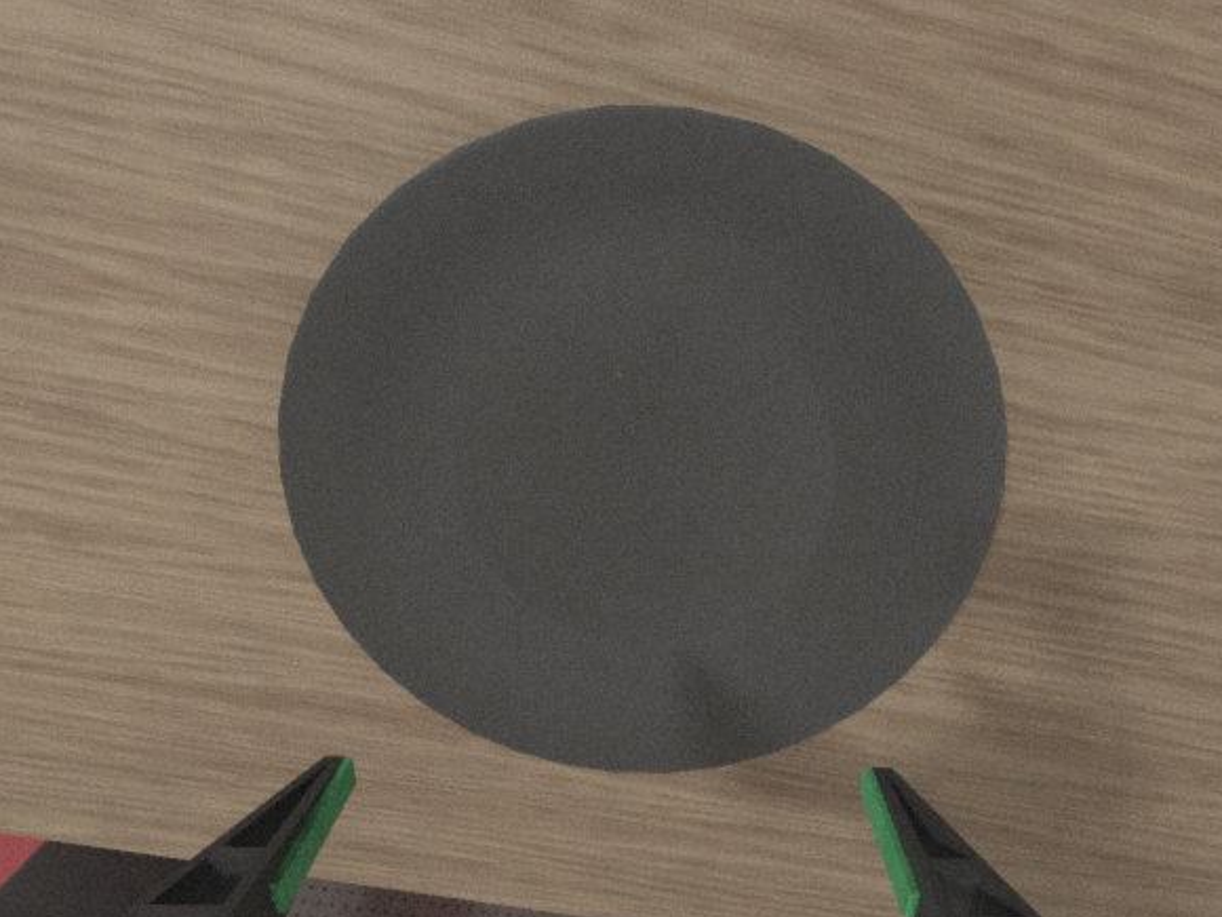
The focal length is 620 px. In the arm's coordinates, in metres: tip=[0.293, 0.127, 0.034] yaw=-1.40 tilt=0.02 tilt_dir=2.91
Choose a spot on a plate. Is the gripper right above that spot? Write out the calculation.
Plate: at (641, 439)
Where the gripper would land: (639, 489)
Error right in the image ~ 0.000 m
Error up in the image ~ 0.019 m
Image right, in the arm's axes = (cos(yaw), sin(yaw)) = (cos(-1.40), sin(-1.40)) = (0.170, -0.985)
Image up, in the arm's axes = (-sin(yaw), cos(yaw)) = (0.985, 0.170)
Move = error right * image right + error up * image up = 0.000 * (0.170, -0.985) + 0.019 * (0.985, 0.170) = (0.019, 0.003) m
Target = tip + move = (0.293, 0.127) + (0.019, 0.003) = (0.312, 0.130) m
Length of the move = sqrt(0.019**2 + 0.003**2) = 0.019 m
Lined up (within 0.02 m)? 0.019 < 0.02, so yes
